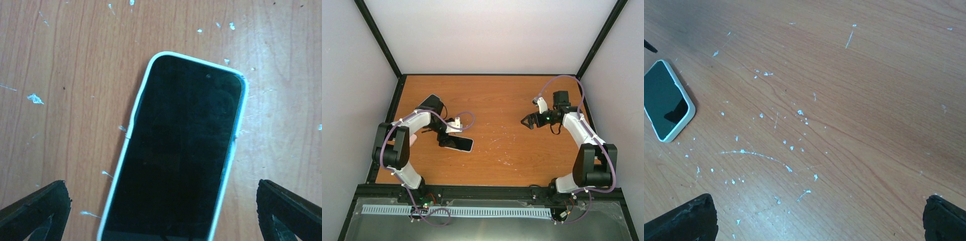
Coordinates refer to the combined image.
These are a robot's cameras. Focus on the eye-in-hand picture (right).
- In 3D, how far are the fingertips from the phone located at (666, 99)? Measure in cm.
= 35.5
